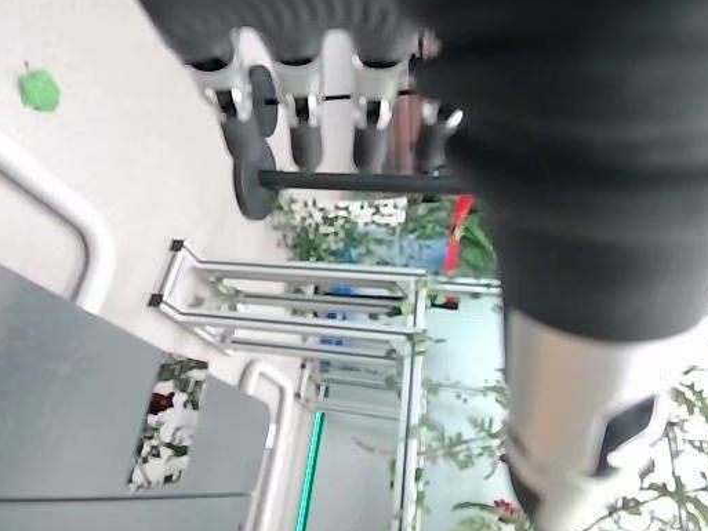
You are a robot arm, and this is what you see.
**Question:** Is it the case that pixel (643, 429) is closer to the camera than pixel (144, 204)?
**Answer:** Yep

**Question:** Tell me the distance from the viewpoint to pixel (188, 316). Tell me briefly.
**Answer:** 118.1 cm, roughly.

**Question:** Next, the distance between pixel (643, 429) and pixel (29, 342). Tell me briefly.
**Answer:** Around 35.9 cm.

**Question:** Distance from pixel (188, 316) to pixel (144, 204)? Answer in a sentence.
**Answer:** My estimate is 30.7 cm.

**Question:** From the viewpoint of this shot, is pixel (29, 342) under 43 cm away?
**Answer:** Yep

**Question:** Tell me the distance from the viewpoint to pixel (327, 229). Answer in a sentence.
**Answer:** The camera is 217.6 cm from pixel (327, 229).

**Question:** Estimate how far from the lens pixel (211, 258) is. Answer in a sentence.
**Answer:** I'd say 144.9 cm.

